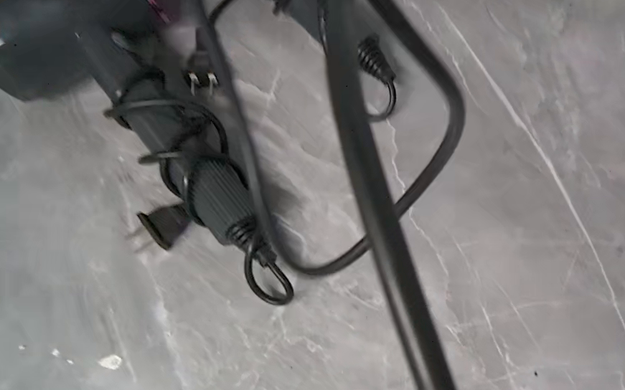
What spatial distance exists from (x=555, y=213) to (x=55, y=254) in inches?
14.21

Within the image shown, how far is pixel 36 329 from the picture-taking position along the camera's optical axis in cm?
40.0

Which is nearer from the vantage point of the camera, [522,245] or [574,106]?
[522,245]

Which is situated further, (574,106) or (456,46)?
(456,46)

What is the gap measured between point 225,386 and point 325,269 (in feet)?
0.323

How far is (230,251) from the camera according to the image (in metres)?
0.386

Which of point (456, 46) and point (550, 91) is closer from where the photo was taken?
point (550, 91)

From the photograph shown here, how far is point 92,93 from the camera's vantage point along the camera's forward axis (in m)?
0.456

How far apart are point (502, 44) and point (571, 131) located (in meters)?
0.092

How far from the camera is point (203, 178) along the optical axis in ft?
1.185

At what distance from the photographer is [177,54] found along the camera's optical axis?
0.452m

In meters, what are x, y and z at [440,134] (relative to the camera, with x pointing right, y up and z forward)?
(0.101, 0.046, 0.378)

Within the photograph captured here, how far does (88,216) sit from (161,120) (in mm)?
95

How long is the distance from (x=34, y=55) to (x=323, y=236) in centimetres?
21.1

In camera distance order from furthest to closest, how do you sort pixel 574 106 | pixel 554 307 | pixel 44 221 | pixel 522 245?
pixel 44 221 > pixel 574 106 > pixel 522 245 > pixel 554 307

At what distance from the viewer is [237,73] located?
0.435 meters

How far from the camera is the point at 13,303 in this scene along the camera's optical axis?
1.349 feet

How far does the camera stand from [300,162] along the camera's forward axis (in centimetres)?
39.7

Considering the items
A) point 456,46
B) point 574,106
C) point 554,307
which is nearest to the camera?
point 554,307

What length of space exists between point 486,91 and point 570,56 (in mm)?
79

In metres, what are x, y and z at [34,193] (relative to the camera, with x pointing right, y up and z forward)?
(-0.187, -0.003, 0.437)

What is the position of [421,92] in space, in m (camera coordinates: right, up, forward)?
(0.089, 0.078, 0.394)

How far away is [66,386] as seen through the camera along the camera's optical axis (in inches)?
15.02
